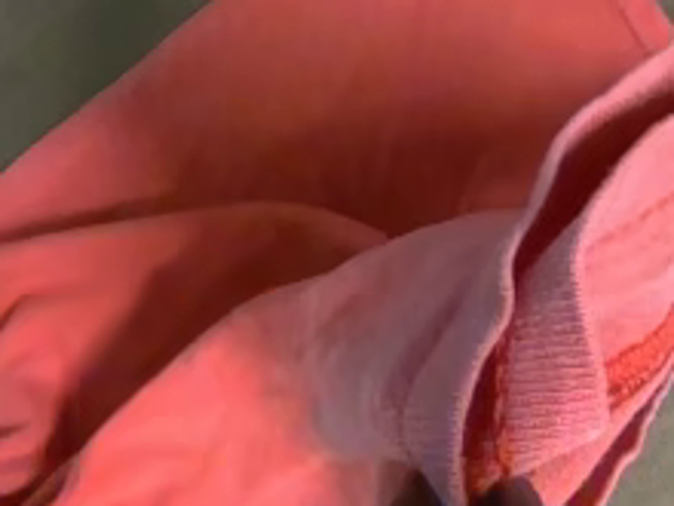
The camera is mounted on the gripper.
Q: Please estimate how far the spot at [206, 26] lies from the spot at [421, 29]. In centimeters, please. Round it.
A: 10 centimeters.
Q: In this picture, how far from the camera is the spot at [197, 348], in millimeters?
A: 403 millimeters.
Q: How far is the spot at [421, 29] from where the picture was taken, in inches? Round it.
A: 16 inches.
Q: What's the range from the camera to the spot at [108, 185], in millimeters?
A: 466 millimeters.
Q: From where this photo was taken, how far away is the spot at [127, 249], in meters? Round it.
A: 0.45 meters.
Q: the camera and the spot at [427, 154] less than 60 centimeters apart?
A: Yes.
